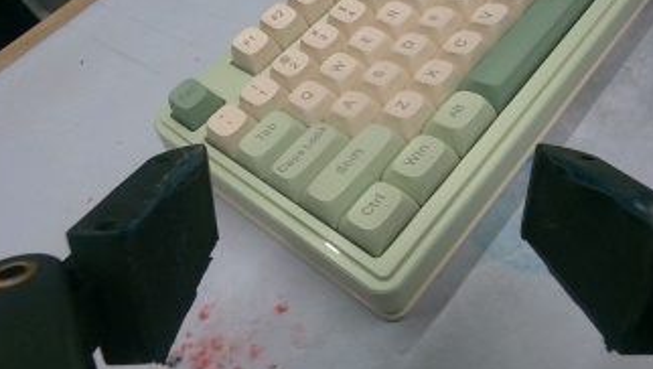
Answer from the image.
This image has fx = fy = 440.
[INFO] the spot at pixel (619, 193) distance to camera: 7.5cm
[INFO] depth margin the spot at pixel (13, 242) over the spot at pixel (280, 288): 6.4cm
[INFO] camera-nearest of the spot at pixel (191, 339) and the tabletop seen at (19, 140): the spot at pixel (191, 339)
